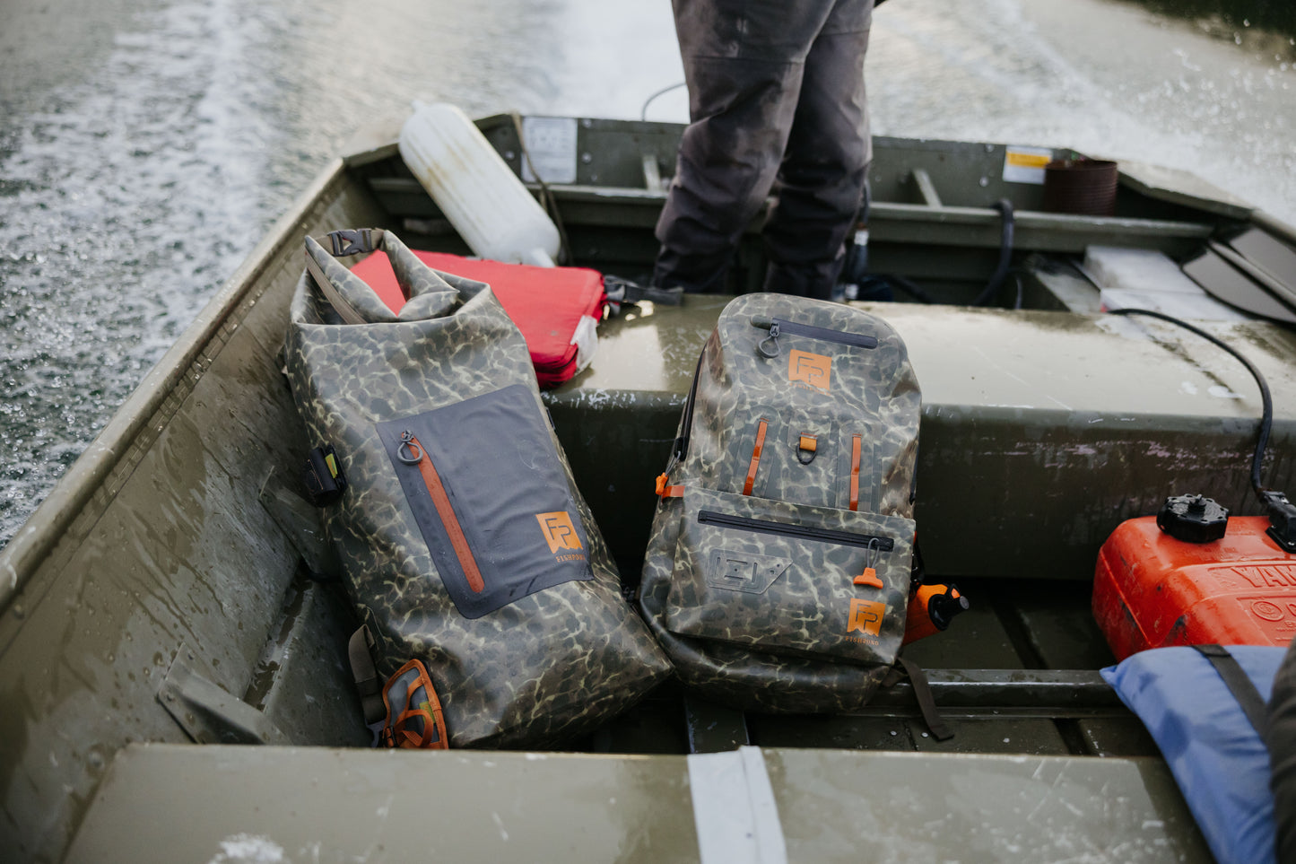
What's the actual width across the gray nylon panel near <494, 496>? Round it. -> About 22cm.
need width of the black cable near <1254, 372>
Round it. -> About 1cm.
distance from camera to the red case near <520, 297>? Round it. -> About 135cm.
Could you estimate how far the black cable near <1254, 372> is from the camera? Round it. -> About 130cm.
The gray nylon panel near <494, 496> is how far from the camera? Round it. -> About 100cm.
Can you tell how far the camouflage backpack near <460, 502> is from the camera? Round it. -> About 99cm.
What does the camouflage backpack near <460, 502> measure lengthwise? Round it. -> About 58cm.
